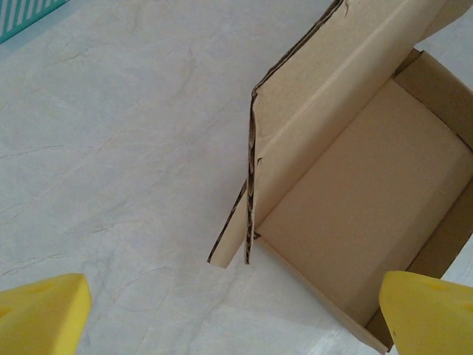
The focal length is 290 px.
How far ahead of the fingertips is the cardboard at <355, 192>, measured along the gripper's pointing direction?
22.8 cm
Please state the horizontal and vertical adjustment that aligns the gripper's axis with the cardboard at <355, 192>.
Right 14.4 cm; down 9.1 cm
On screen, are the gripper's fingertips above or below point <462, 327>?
Above
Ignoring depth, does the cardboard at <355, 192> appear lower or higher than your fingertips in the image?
Higher
